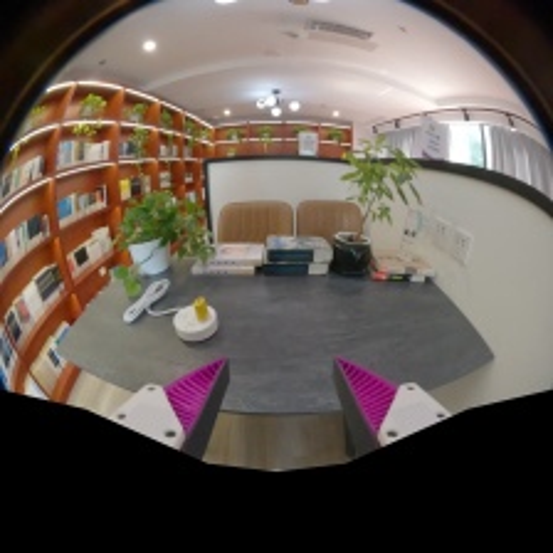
- How far apart, point to point, are the surface at 359,114 and the surface at 319,267? (Unit: metres)
- 4.229 m
- Which one is more in the foreground, the surface at 319,183 or the surface at 156,243?
- the surface at 156,243
- The surface at 359,114 vs the surface at 319,267: is the first one farther from the camera? Answer yes or no.
- yes
- What distance separates the surface at 255,285 from the camera? (Unit: metres)
- 0.630 m
- What's the depth of the surface at 124,280 in this frame? (Unit: metres)
- 0.553 m
- distance camera the surface at 203,262
(Unit: metres)
- 0.645 m
